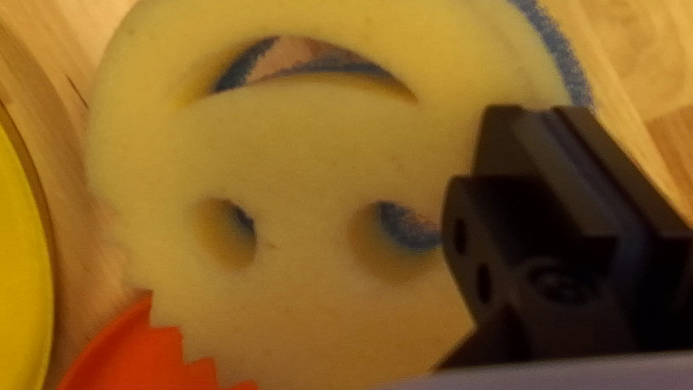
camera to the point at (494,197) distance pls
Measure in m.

Approximately 0.144 m.

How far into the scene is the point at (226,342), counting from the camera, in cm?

Approximately 19.2 cm.

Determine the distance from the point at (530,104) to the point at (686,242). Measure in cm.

Approximately 4.2 cm.

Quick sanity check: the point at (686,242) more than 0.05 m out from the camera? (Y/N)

Y.

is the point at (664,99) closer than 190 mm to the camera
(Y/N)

N.

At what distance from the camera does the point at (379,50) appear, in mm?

Approximately 159 mm.

